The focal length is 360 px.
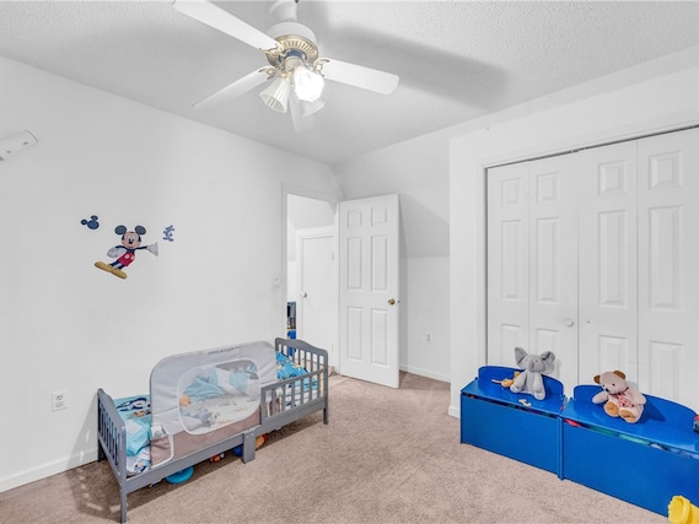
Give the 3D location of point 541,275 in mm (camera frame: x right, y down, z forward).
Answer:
(1369, 96, 2507)

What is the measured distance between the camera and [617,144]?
2.19 metres

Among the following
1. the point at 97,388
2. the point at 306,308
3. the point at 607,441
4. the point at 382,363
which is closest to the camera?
the point at 607,441

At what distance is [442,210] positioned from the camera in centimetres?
356

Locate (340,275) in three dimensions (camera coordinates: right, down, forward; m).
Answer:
(-0.09, 0.15, 4.07)

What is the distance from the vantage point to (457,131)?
9.55 ft

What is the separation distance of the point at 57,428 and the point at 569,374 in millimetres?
3278

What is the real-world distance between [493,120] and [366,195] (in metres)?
1.60

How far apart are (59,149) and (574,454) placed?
140 inches

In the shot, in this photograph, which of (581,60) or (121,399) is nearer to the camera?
(581,60)

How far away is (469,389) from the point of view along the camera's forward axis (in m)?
2.49

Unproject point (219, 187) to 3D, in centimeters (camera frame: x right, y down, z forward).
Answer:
(-109, -63, 304)

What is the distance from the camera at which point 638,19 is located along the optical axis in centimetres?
165

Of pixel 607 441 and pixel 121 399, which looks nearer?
pixel 607 441

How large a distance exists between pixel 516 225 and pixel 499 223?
13 cm

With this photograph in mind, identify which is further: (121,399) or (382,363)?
(382,363)

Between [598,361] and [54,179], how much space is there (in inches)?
142

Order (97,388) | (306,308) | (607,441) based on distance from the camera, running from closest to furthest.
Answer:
(607,441)
(97,388)
(306,308)

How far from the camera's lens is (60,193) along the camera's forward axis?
7.44ft

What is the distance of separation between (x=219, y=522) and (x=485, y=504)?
133 cm

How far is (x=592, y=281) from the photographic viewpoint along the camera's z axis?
228 cm

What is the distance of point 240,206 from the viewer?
3179mm

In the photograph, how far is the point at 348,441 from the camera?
252cm
